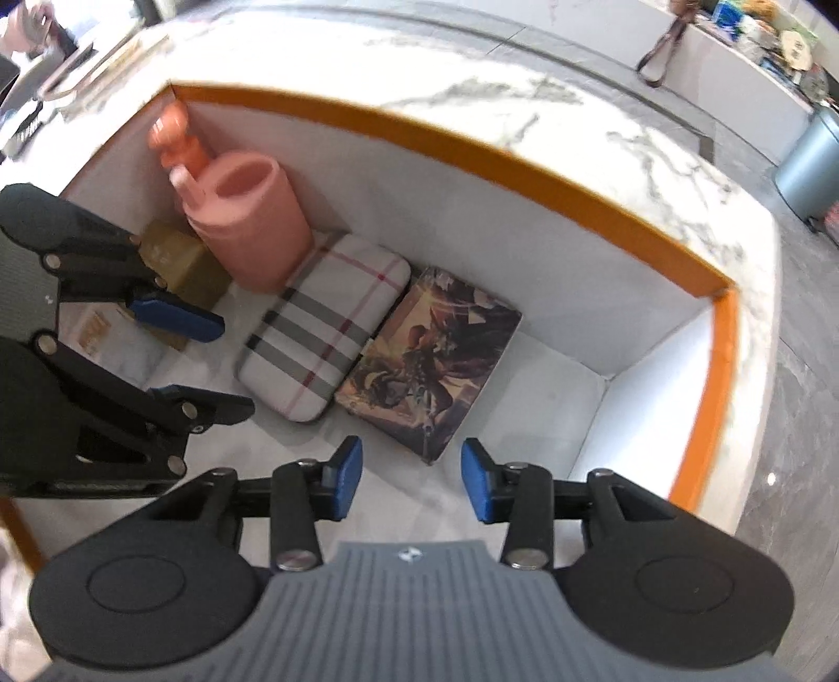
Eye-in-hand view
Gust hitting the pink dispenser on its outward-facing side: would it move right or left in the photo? Right
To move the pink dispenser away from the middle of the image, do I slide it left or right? Left
